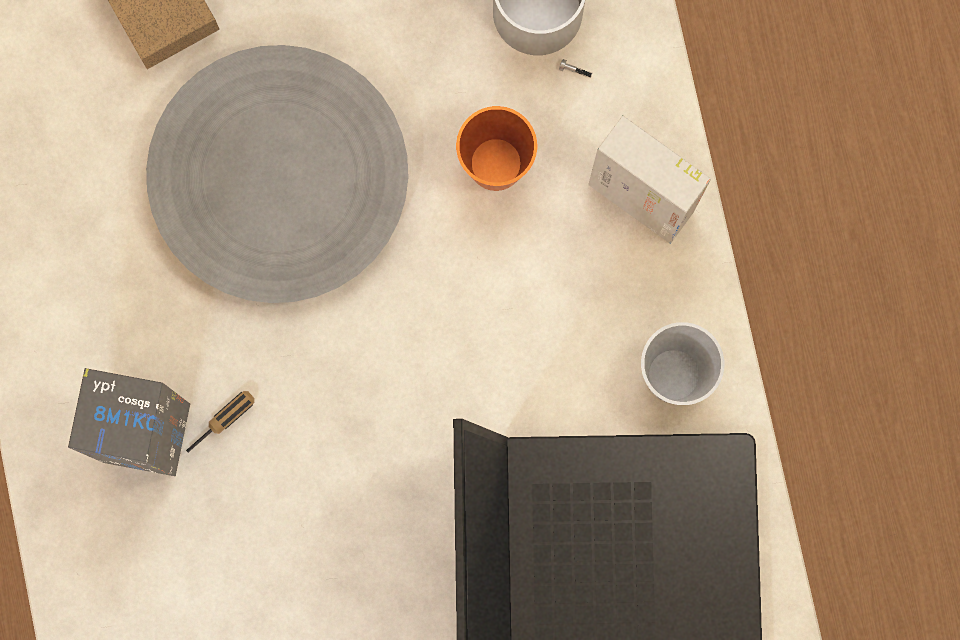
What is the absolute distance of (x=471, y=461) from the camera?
2045 mm

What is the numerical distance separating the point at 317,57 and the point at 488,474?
443 millimetres

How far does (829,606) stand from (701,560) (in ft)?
3.201

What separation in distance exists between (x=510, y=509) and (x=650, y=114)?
1.318 feet

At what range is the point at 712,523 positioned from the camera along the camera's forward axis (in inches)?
87.17

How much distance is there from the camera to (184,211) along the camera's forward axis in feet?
7.384

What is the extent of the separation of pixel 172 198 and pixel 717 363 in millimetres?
538

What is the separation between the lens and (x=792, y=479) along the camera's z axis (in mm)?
3160

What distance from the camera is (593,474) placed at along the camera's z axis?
2.220m

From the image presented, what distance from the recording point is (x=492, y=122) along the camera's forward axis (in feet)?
7.291

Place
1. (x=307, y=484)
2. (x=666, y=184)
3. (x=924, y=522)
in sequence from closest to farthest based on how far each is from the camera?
(x=666, y=184) → (x=307, y=484) → (x=924, y=522)

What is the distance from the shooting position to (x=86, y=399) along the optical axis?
204.0 centimetres

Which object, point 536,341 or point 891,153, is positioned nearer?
point 536,341

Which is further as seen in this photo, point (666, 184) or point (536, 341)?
point (536, 341)

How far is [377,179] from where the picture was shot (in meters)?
2.255

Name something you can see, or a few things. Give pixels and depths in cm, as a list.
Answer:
- box (647, 179): 209.0 cm
- plate (277, 174): 226.4 cm

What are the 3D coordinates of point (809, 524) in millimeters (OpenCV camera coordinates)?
(437, 271, 3152)

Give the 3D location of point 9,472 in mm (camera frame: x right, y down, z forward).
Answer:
(-442, 143, 2231)
